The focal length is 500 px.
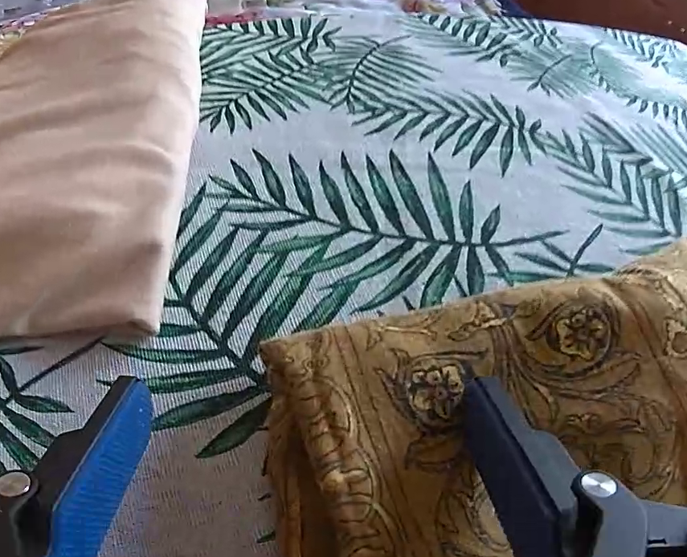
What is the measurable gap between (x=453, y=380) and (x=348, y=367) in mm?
25

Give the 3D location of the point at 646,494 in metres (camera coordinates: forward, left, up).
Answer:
(0.102, -0.079, -0.056)

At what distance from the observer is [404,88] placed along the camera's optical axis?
0.255m

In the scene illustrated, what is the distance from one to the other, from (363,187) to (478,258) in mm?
54

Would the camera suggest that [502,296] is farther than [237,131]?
No

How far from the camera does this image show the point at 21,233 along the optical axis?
134 mm

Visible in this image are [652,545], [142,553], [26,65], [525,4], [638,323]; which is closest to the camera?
[652,545]

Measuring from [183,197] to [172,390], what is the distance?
0.073 meters

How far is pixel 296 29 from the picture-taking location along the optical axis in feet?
0.994

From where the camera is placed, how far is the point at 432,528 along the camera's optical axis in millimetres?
94

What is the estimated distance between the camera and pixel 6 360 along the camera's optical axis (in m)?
0.128

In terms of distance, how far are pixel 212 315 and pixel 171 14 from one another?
18.7cm

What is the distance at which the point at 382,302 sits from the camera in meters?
0.159

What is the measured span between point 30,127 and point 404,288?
16.2cm

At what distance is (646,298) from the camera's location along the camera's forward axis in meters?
0.127

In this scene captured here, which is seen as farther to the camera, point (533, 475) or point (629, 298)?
point (629, 298)

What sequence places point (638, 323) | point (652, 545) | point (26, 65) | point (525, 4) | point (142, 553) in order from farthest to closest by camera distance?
1. point (525, 4)
2. point (26, 65)
3. point (638, 323)
4. point (142, 553)
5. point (652, 545)

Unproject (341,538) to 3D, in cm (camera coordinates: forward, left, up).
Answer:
(9.3, 0.0, -5.4)

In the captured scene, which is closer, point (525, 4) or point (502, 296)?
point (502, 296)

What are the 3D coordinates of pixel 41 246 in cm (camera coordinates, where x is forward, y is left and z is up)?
(13.5, 9.4, 0.9)

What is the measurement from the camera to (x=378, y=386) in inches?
4.45

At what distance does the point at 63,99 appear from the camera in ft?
0.592

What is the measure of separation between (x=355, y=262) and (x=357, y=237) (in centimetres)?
1.2
